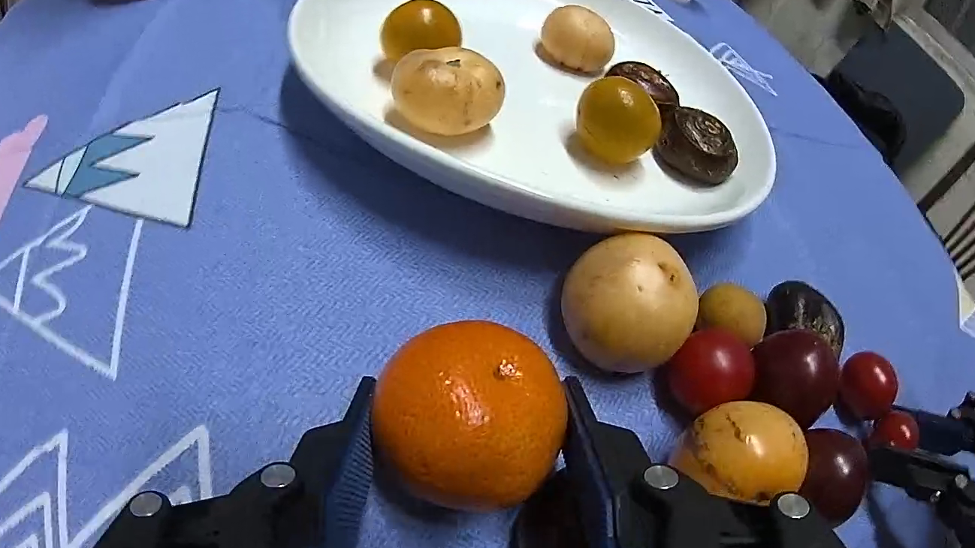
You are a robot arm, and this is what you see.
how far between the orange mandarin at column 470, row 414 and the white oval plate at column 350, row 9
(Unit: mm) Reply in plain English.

Taking depth into account, the orange mandarin at column 470, row 414 and the white oval plate at column 350, row 9 are 224mm apart.

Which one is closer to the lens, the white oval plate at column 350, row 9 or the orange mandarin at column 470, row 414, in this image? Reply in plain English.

Out of the white oval plate at column 350, row 9 and the orange mandarin at column 470, row 414, closest to the camera is the orange mandarin.

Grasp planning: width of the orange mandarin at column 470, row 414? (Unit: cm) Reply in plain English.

The true width of the orange mandarin at column 470, row 414 is 4.4cm.

